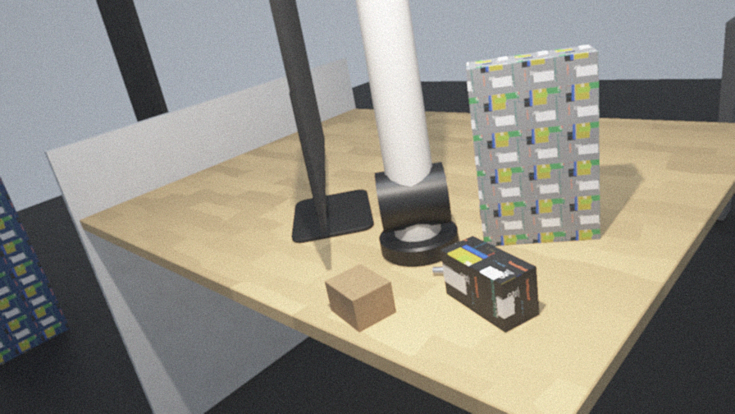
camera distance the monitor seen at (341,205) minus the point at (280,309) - 13.1 inches
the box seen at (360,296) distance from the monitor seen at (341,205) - 18.2 inches
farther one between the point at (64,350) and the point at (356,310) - the point at (64,350)
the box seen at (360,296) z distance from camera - 30.2 inches
